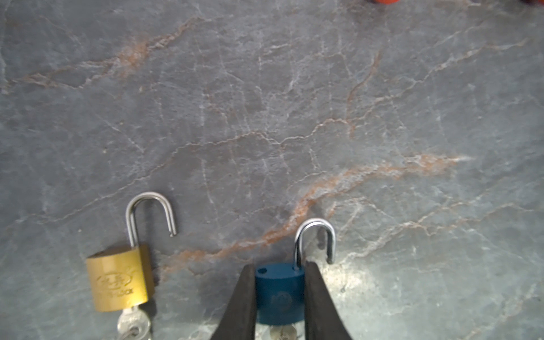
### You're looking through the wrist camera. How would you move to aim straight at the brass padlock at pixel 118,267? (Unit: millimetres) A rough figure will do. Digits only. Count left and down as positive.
[72, -10]

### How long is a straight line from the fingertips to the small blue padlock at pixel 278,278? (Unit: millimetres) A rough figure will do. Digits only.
7

